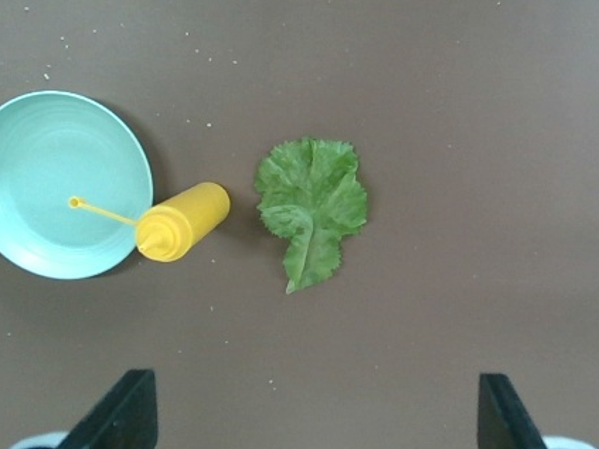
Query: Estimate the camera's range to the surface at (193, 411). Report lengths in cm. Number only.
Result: 66.3
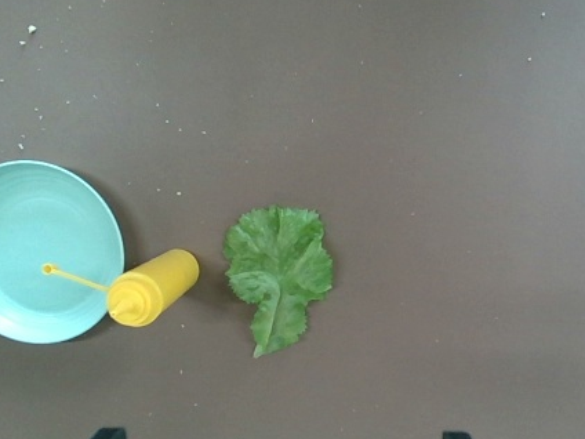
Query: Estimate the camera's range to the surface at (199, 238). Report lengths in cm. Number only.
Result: 59.5
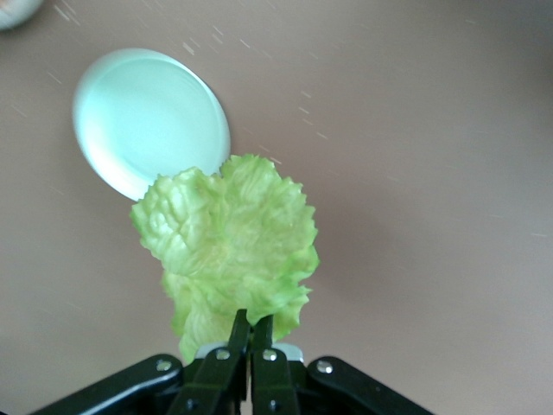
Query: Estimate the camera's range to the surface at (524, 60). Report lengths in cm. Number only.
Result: 39.8
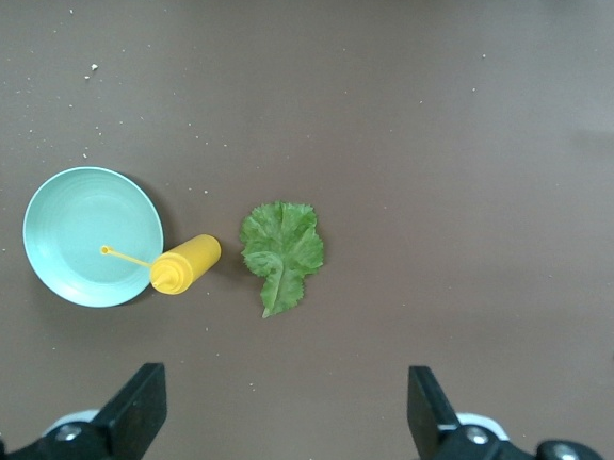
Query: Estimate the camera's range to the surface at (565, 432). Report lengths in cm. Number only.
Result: 61.1
